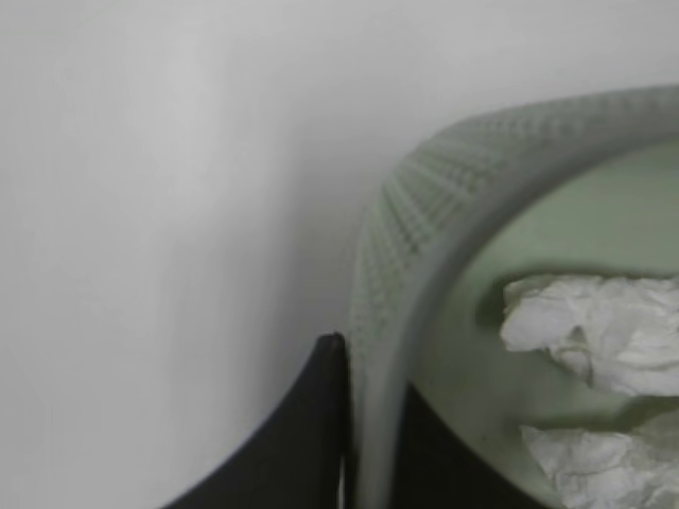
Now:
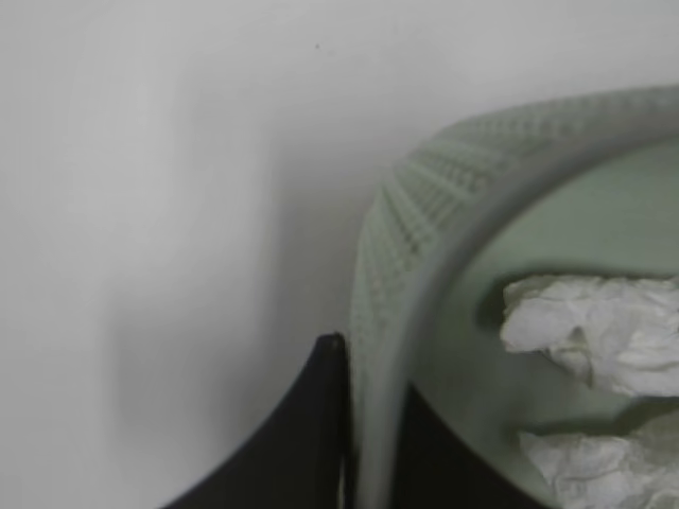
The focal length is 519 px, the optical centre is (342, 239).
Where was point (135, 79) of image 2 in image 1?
out of view
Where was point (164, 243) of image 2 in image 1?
[317, 33]
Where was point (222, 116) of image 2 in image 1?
out of view
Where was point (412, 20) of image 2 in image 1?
out of view
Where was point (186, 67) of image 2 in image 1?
out of view
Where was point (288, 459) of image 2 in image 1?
on the gripper
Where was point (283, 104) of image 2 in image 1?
out of view
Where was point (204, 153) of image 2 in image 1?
out of view
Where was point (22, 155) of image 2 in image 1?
out of view
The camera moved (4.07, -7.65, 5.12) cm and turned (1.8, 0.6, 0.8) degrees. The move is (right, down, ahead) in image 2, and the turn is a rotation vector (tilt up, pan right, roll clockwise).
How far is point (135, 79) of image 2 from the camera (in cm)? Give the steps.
Match in image 1: out of view, so can't triangulate
Depth ≈ 15.2 cm
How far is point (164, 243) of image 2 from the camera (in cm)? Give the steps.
Match in image 1: (317, 33)
Lens distortion: small
Without the rotation = (317, 33) rotated by (-1.8, -0.6, -0.8) degrees = (309, 52)
Parallax in y = 52 - 243 = -191 px
Pixels from centre = 52 - 239 = -187 px
Depth = (focal length * move down - pixels from centre * move ahead) / parallax = (519 * (-7.65) - (-187) * 5.12) / (-191) = (-3970.35 - (-957.44)) / (-191) = -3012.91 / (-191) = 15.8 cm
